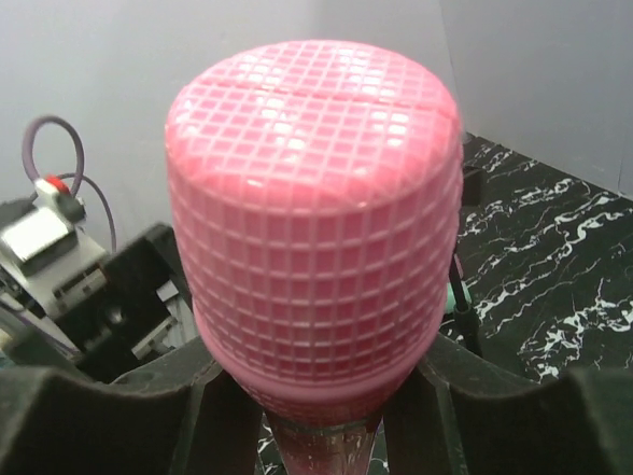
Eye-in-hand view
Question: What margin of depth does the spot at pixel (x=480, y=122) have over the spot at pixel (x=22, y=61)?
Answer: 294 mm.

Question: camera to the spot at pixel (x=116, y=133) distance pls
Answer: 745 mm.

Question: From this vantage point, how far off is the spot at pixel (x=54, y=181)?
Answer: 308 mm.

